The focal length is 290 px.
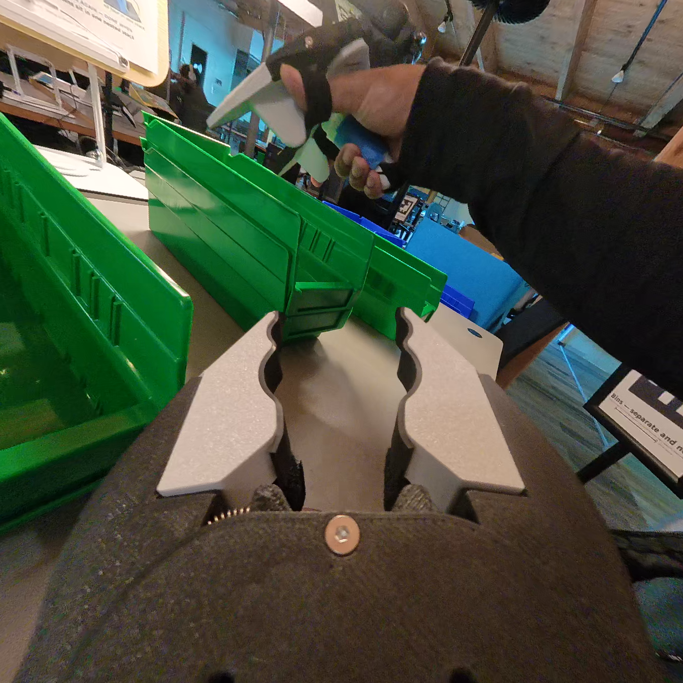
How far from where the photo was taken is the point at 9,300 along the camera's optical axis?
20.1cm

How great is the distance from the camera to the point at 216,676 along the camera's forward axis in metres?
0.037

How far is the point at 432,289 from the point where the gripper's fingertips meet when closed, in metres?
0.318

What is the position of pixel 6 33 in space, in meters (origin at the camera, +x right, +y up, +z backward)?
(-1.223, 1.123, -1.045)

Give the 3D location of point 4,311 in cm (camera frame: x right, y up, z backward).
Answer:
(-22.5, 2.0, -19.2)

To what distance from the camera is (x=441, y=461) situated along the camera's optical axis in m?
0.066

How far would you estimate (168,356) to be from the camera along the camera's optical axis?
0.396ft

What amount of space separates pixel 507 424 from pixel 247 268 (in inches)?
9.28

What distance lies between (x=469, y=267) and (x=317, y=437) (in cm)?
84.0

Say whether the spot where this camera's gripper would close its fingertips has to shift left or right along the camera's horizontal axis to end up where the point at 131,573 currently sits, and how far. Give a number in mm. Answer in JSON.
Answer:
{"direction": "left", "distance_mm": 36}

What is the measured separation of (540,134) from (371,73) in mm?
144

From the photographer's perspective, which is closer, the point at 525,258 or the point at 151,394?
the point at 151,394

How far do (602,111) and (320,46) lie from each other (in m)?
6.765

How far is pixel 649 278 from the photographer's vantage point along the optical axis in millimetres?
187

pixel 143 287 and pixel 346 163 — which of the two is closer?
pixel 143 287

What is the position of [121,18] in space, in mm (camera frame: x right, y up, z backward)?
(-318, 466, -414)

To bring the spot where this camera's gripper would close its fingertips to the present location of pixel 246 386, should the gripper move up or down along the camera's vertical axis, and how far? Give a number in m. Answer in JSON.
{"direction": "down", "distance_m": 0.030}

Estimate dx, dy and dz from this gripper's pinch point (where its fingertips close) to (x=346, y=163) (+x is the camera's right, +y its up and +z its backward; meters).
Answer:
(0.005, 0.154, -0.122)

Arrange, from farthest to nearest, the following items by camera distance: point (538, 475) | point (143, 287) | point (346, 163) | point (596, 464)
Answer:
point (596, 464)
point (346, 163)
point (143, 287)
point (538, 475)

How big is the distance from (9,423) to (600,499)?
2.760 meters

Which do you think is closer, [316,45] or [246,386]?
[246,386]

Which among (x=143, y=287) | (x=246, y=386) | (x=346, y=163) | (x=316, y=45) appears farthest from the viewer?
(x=346, y=163)

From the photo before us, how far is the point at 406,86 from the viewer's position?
0.237 meters

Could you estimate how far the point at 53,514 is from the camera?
123mm

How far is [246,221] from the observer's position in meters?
0.235

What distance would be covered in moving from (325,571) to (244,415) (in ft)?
0.141

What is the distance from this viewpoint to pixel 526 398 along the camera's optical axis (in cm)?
278.9
